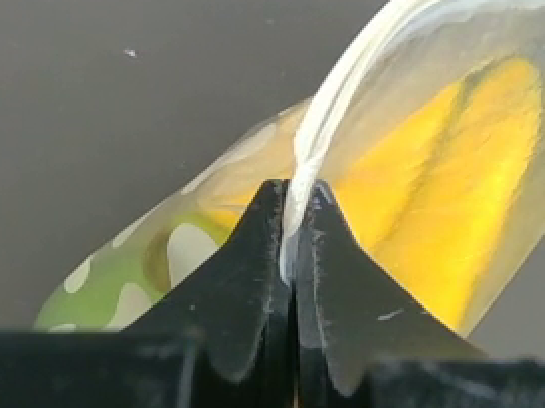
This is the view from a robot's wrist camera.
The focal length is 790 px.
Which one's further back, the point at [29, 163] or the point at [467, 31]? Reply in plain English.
The point at [29, 163] is deeper.
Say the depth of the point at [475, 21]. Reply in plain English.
The camera is 14.9 cm from the point at [475, 21].
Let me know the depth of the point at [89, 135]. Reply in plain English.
38.6 cm or so.
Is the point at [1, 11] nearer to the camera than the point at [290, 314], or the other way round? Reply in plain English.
The point at [290, 314].
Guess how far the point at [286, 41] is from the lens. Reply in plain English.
I'd say 42.3 cm.
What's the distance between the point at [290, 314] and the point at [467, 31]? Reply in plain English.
Looks like 8.3 cm.
